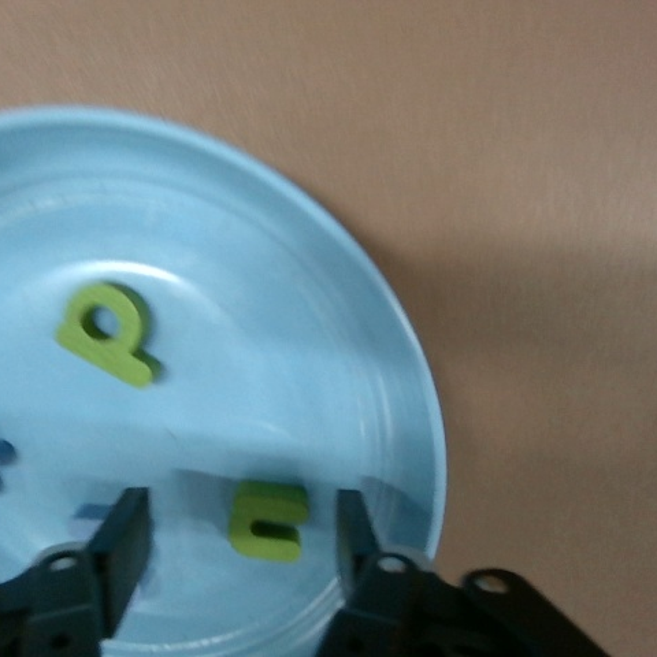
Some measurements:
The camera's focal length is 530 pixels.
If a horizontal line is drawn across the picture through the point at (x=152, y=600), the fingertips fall above it.
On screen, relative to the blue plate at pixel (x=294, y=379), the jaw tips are lower.
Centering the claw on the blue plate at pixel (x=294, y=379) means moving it 0.02 m to the right and 0.05 m up.
